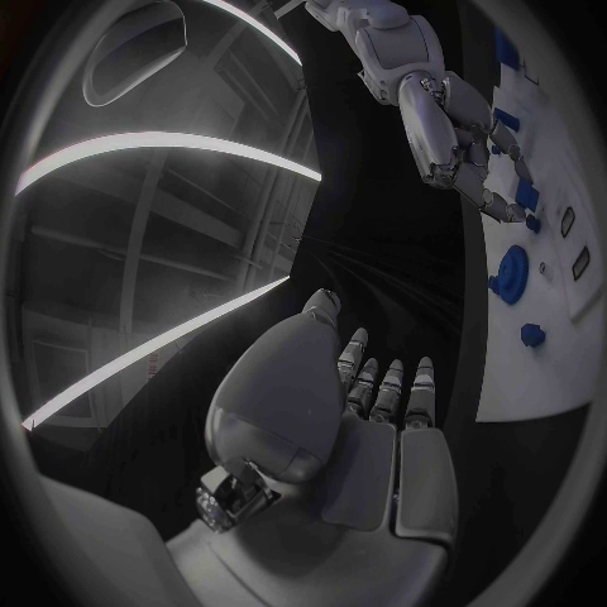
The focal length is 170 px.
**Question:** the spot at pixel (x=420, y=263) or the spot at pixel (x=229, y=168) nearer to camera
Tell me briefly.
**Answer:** the spot at pixel (x=420, y=263)

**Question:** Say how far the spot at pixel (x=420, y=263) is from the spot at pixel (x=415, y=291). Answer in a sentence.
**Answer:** I'd say 18.1 cm.

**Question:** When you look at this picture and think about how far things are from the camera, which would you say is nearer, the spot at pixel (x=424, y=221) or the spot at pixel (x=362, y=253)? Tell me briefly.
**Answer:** The spot at pixel (x=424, y=221), I think.

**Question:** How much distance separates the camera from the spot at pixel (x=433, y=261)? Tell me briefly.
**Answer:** 87.2 cm.

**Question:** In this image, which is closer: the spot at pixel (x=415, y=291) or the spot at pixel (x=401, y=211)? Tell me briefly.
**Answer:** Should be the spot at pixel (x=415, y=291).

